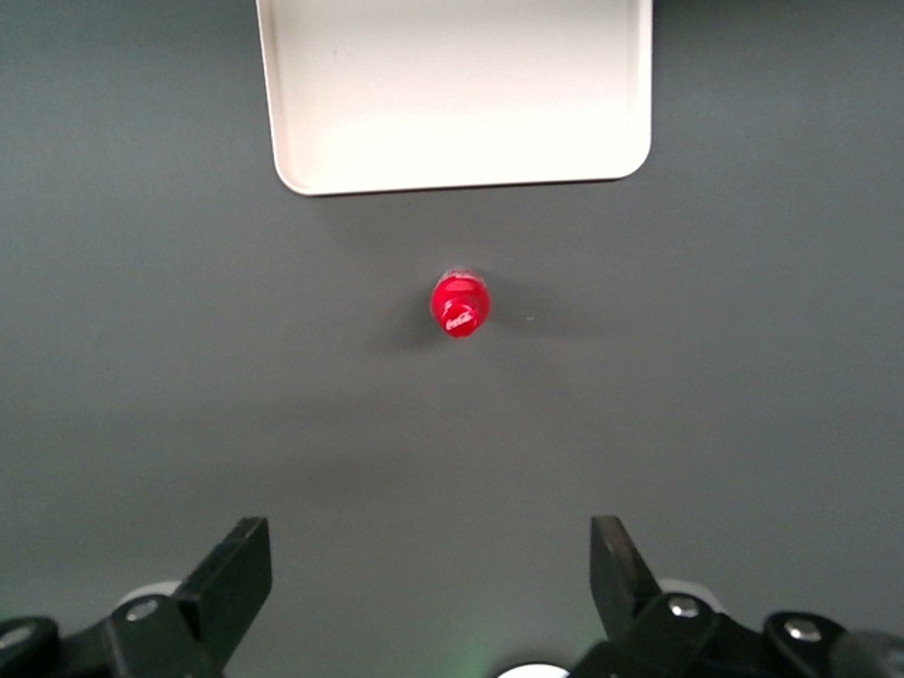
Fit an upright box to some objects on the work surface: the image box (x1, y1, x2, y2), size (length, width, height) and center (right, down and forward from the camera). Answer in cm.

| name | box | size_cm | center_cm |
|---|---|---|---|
| red Coca-Cola bottle | [431, 268, 490, 338] | [4.7, 4.4, 18.3] | [0.7, -4.1, 49.4] |

